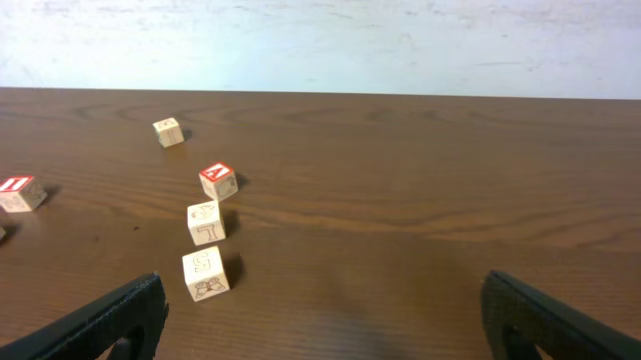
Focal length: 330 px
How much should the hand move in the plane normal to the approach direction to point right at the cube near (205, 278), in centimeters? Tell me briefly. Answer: Shift 9.1 centimeters to the left and 11.1 centimeters down.
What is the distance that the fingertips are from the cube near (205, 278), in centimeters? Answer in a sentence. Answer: The gap between the jaw tips and the cube near (205, 278) is about 19.4 centimeters.
